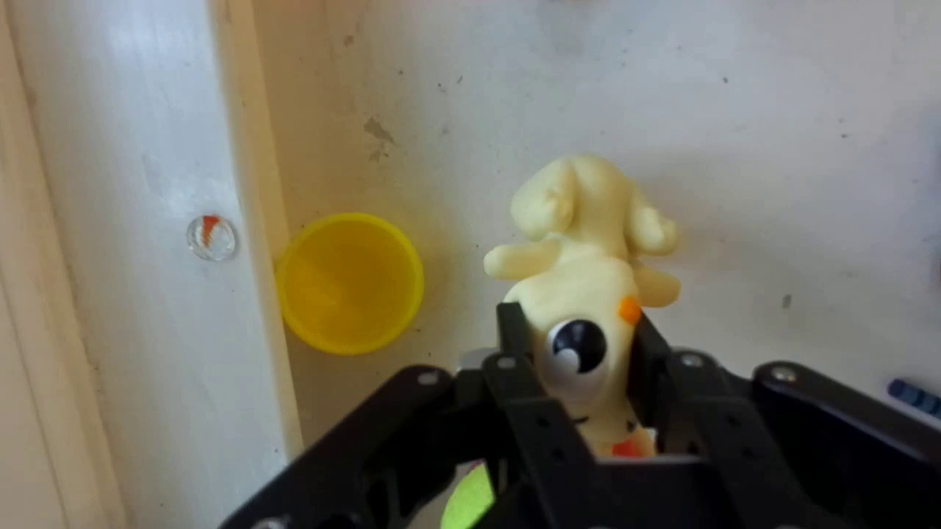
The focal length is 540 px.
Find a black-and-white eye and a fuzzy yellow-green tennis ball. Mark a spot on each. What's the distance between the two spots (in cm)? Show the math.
Black-and-white eye: pixel (573, 362), depth ≈ 14.5 cm
Fuzzy yellow-green tennis ball: pixel (472, 497), depth ≈ 20.0 cm
Offset across the image ≈ 6.6 cm
Depth offset = 20.0 - 14.5 = 5.5 cm
Straight-line distance = √(offset across the image² + depth offset²) = √(6.6² + 5.5²) = 8.6 cm
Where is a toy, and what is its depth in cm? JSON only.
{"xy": [589, 222], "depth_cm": 16.3}
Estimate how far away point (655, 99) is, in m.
0.22
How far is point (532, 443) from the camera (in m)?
0.09
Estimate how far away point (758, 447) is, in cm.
9.1
